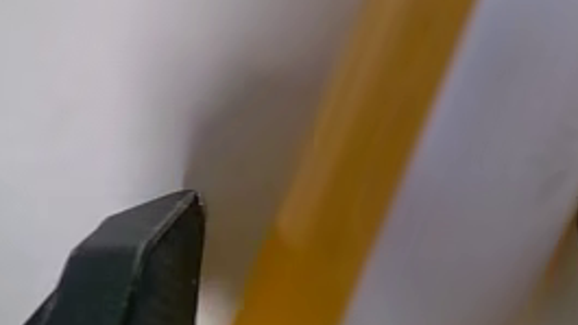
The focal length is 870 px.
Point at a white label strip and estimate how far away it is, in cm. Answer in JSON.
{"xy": [563, 20], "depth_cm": 7.4}
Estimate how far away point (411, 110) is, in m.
0.077
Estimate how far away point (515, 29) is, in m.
0.074
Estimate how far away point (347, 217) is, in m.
0.081
